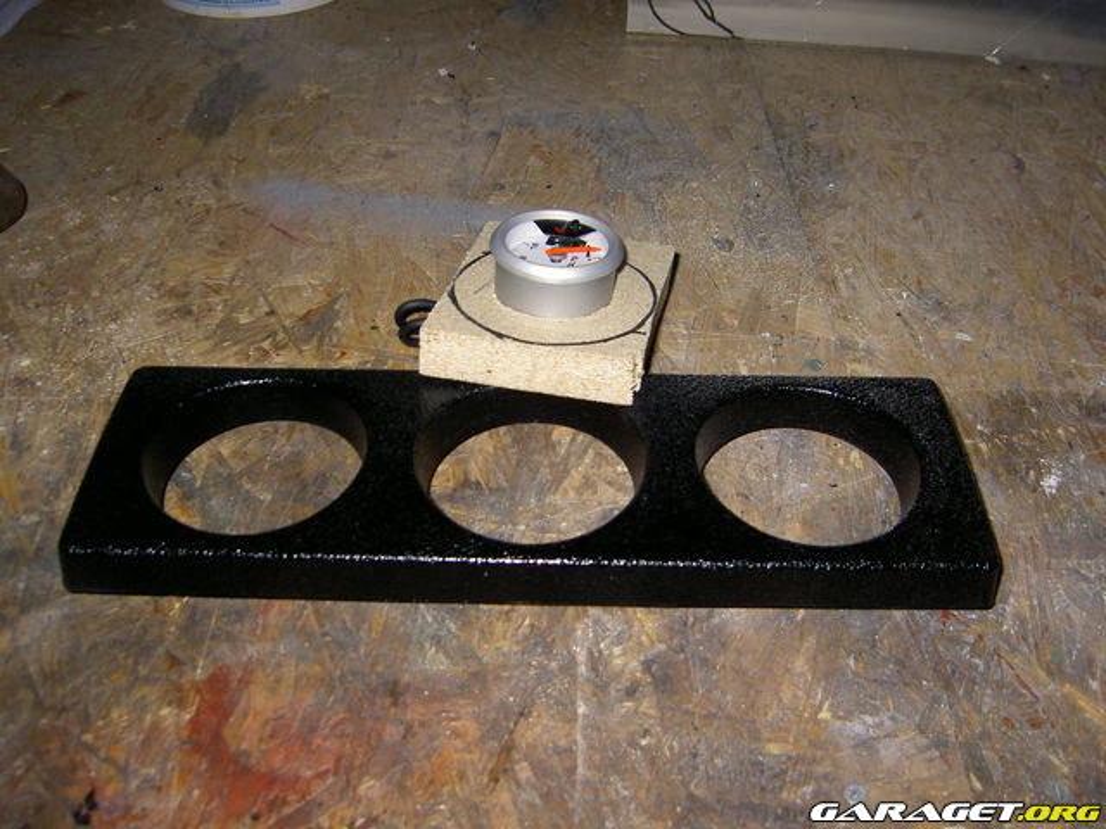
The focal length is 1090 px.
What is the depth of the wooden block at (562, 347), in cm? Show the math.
Edge pixels: (435, 300), (655, 333)
Real size ≈ 10.4 cm
Apparent size = √((655 − 435)² + (333 − 300)²) = 222 px
Distance from the camera = focal length × real size ÷ apparent size = 1090 × 10.4 ÷ 222 = 51.1 cm
